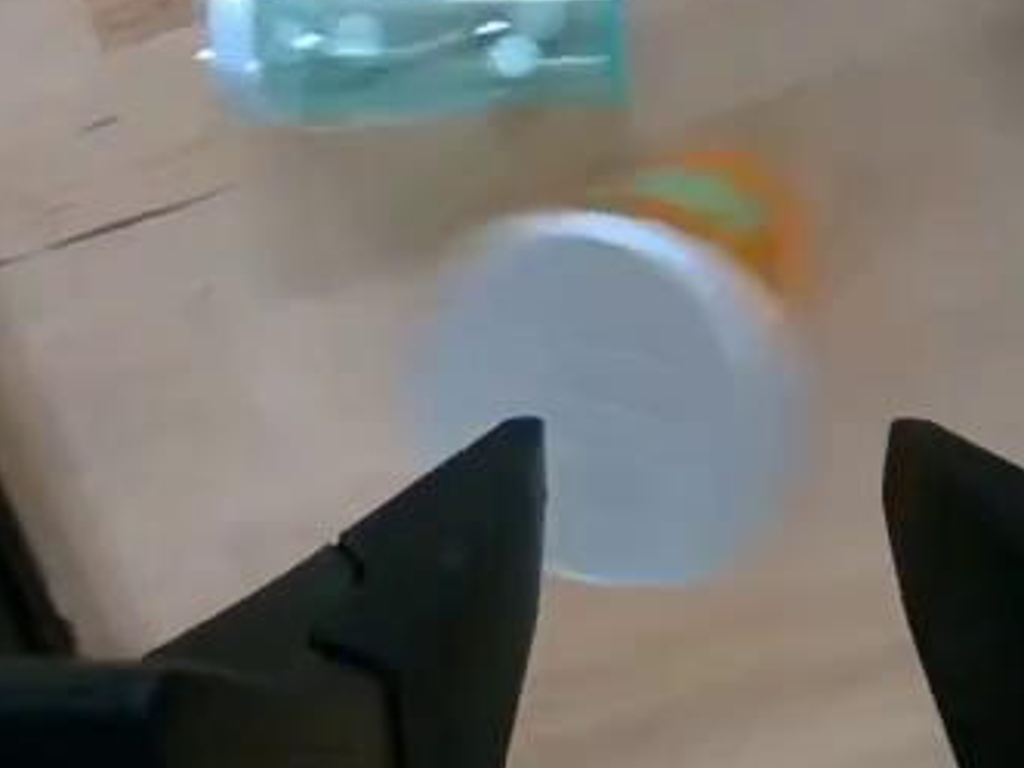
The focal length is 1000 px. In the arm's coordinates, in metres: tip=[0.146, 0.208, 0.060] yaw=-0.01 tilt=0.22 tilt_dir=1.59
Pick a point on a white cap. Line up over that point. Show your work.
White cap: at (612, 334)
Spot straight below the gripper: (728, 448)
Offset right in the picture ≈ -0.014 m
Offset up in the picture ≈ 0.013 m
Picture right, in the arm's axes = (cos(yaw), sin(yaw)) = (cos(-0.01), sin(-0.01)) = (1.000, -0.010)
Picture up, in the arm's axes = (-sin(yaw), cos(yaw)) = (0.010, 1.000)
Move = offset right · picture right + offset up · picture up = -0.014 · (1.000, -0.010) + 0.013 · (0.010, 1.000) = (-0.014, 0.013) m
Target = tip + move = (0.146, 0.208) + (-0.014, 0.013) = (0.132, 0.221) m
Length of the move = √((-0.014)² + 0.013²) = 0.019 m
Already lined up (within 0.02 m)? 0.019 < 0.02, so yes
